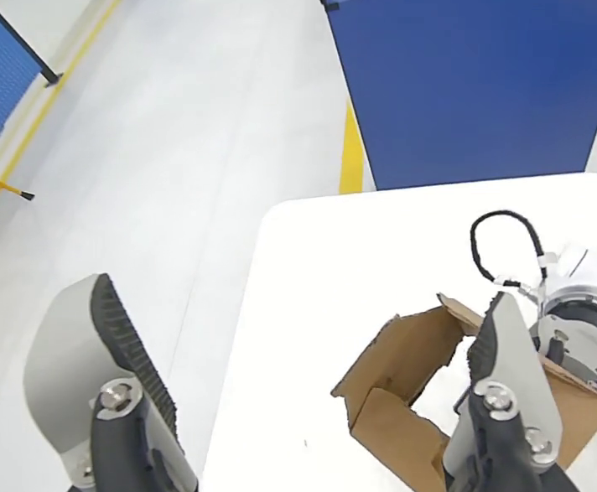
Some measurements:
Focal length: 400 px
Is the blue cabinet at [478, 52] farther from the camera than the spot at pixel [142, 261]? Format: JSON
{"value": false}

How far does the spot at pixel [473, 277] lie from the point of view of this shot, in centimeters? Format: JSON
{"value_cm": 57.1}

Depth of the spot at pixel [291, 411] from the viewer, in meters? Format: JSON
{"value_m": 0.552}

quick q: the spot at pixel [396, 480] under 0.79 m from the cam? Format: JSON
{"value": true}

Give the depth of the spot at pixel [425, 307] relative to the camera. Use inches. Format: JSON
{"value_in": 22.4}

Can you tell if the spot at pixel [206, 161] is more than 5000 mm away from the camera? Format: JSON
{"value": false}

